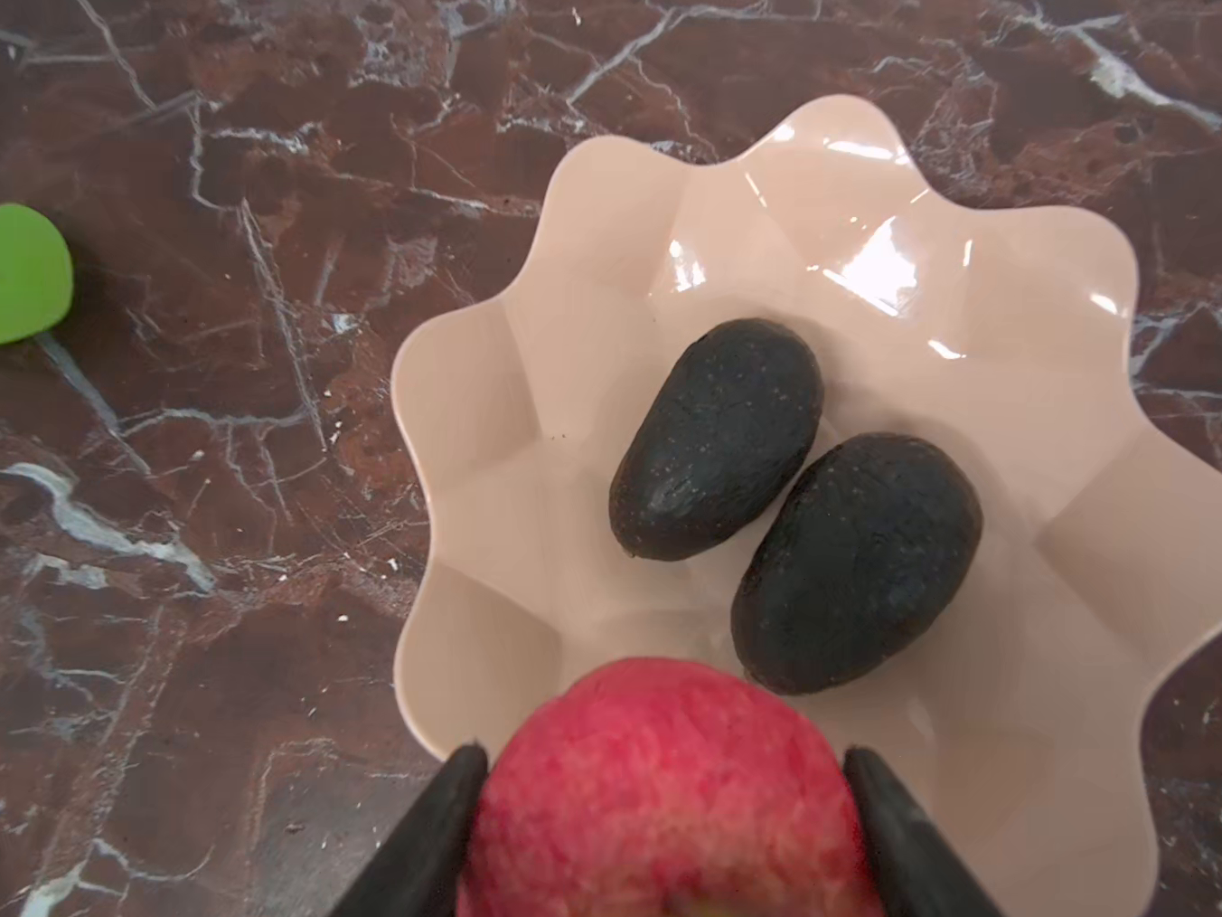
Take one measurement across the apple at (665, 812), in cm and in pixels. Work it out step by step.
True span ≈ 4.9 cm
Endpoints: (476, 812), (855, 812)
Span in the image = 855 - 476 = 379 px
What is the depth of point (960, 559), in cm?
17.9
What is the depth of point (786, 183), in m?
0.23
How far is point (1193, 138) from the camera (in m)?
0.29
